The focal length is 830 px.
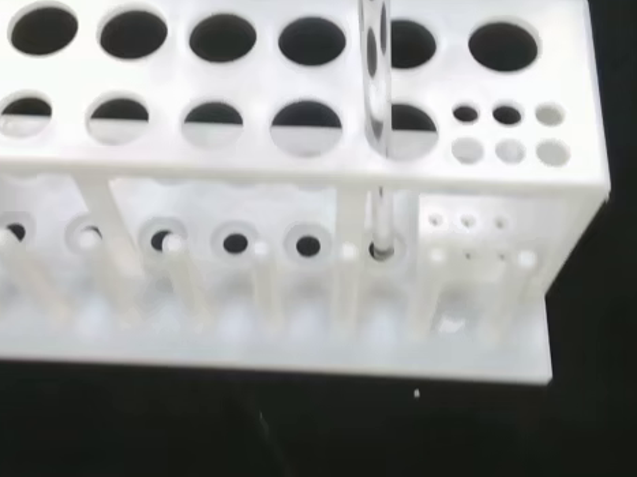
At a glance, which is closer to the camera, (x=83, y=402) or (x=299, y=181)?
(x=299, y=181)

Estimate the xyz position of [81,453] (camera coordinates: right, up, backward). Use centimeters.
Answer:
(-8.3, -7.5, -29.1)

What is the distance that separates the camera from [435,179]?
24.2 centimetres

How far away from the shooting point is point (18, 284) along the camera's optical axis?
280mm

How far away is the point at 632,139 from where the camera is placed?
13.82 inches

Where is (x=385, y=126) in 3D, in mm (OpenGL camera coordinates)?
(19, 33, -241)

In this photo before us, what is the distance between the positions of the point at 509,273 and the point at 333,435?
0.287 ft

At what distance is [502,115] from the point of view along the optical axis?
0.856ft

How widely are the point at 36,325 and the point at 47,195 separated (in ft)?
0.182

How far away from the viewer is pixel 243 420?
29.7 cm

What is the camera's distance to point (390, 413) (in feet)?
0.979

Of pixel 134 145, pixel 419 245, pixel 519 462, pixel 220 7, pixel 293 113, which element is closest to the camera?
pixel 134 145

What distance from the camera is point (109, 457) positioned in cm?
29.1

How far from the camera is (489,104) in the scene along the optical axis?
253mm

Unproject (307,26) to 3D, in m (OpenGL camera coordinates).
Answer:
(-0.004, 0.069, -0.272)

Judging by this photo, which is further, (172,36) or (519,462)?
(519,462)

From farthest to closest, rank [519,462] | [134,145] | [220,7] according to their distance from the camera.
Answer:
[519,462] → [220,7] → [134,145]

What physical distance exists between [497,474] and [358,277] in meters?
0.087

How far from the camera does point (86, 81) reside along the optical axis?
254mm

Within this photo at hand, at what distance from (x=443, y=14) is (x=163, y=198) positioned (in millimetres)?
134

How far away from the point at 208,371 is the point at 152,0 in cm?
13.2

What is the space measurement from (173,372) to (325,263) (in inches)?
2.75

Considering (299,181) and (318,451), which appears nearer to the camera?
(299,181)
